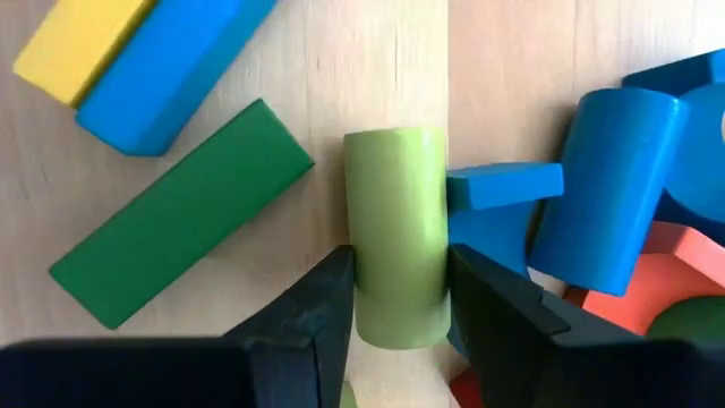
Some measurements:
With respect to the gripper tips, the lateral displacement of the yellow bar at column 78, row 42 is 7 cm to the left.
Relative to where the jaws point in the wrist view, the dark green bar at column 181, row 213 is 2 cm up.
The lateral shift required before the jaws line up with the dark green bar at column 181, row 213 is 6 cm to the left.
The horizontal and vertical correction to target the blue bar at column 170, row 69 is 5 cm to the left and 5 cm up.
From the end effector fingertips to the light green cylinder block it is 2 cm.
